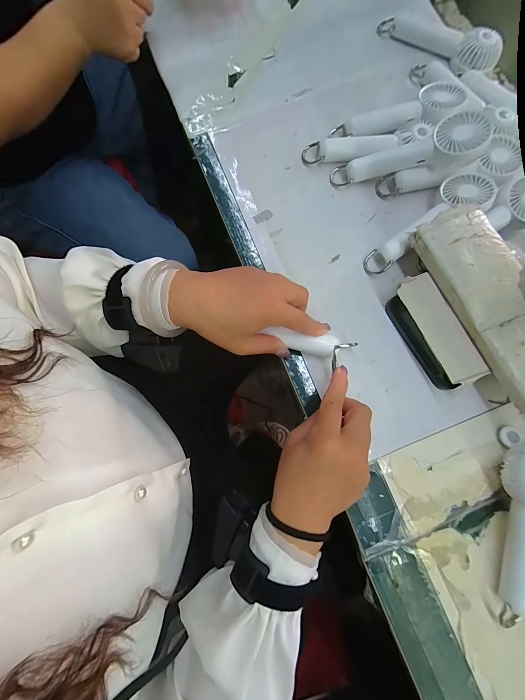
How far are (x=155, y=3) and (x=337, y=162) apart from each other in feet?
1.117

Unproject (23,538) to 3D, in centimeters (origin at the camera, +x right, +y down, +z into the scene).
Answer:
(-13.0, 10.3, 15.9)

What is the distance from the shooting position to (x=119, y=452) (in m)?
0.223

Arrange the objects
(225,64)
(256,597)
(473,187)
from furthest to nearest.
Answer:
1. (225,64)
2. (473,187)
3. (256,597)

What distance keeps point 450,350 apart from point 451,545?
0.193 m

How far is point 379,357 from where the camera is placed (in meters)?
0.329

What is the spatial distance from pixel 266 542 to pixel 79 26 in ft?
1.966

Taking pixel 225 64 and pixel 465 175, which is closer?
pixel 465 175

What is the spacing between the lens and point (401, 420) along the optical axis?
31.6 cm

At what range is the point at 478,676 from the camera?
266 millimetres

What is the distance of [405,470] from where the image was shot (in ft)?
1.000

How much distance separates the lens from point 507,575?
27.3 cm

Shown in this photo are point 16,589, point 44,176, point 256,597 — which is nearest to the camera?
point 16,589

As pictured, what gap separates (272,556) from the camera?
0.796 ft

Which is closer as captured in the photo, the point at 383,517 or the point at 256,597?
the point at 256,597

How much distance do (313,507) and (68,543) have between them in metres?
0.175

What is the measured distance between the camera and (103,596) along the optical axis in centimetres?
18.3

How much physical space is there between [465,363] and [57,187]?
70.5 cm

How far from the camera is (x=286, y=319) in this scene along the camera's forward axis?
0.883 feet

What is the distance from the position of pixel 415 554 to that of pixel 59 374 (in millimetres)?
353

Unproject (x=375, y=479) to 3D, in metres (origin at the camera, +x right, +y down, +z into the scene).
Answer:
(0.117, 0.134, 0.304)

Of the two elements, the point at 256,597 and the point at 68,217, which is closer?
the point at 256,597

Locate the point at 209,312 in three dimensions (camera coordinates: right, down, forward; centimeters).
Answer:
(-4.5, -3.2, 24.9)
